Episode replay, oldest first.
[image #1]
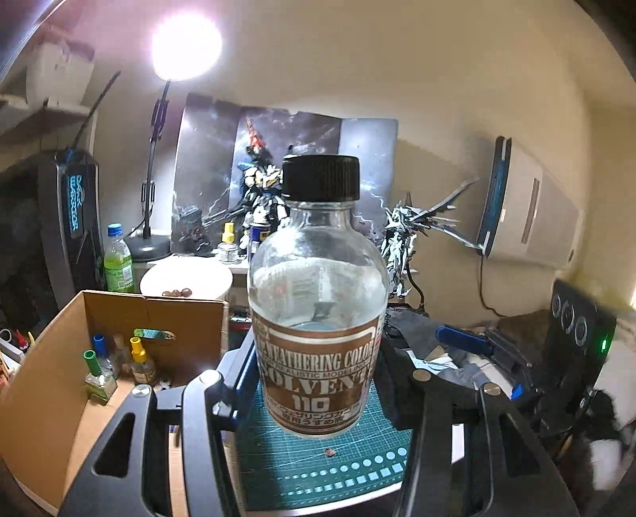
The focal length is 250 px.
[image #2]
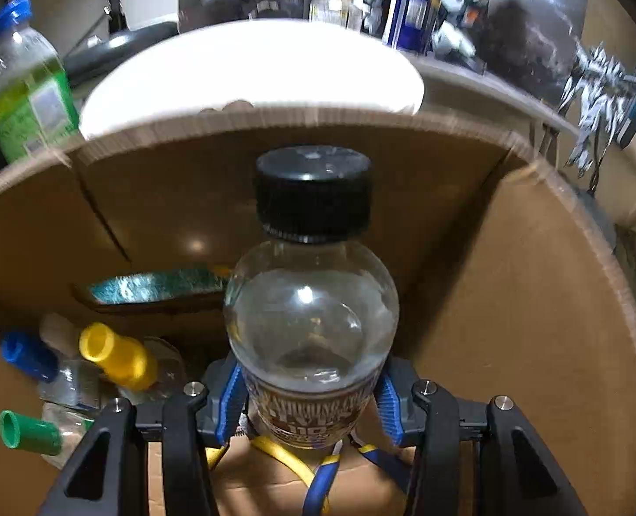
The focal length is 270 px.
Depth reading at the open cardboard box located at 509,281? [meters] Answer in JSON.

{"value_m": 0.078}

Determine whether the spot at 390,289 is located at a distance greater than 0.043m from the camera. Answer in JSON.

{"value": true}

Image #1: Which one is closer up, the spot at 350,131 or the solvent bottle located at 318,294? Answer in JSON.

{"value": "solvent bottle located at 318,294"}

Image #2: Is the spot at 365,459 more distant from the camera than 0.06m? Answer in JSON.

{"value": true}

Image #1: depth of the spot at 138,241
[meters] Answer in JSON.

{"value_m": 0.470}

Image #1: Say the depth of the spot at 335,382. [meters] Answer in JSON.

{"value_m": 0.071}

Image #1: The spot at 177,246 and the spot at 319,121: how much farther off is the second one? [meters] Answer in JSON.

{"value_m": 0.101}

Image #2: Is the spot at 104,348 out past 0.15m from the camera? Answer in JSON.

{"value": false}

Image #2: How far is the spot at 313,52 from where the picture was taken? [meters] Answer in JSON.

{"value_m": 0.135}

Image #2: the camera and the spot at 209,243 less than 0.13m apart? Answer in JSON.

{"value": true}

